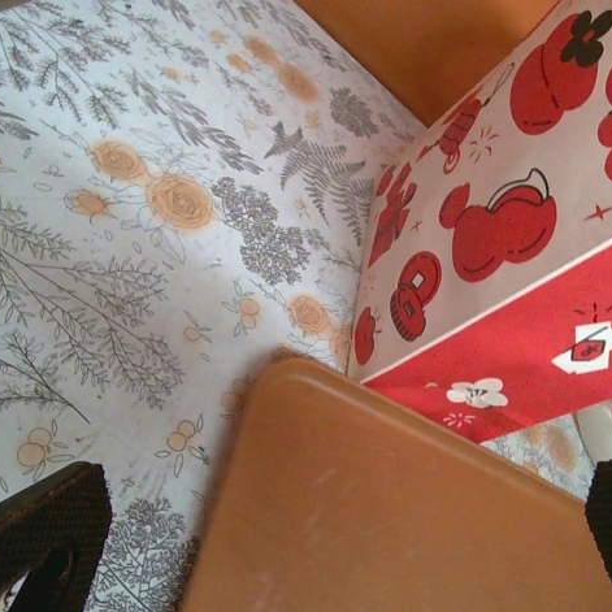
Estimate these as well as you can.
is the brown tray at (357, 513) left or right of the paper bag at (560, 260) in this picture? left
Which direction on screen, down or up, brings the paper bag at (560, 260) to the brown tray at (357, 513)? down
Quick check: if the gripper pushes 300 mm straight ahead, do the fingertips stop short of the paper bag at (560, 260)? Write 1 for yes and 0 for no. 0
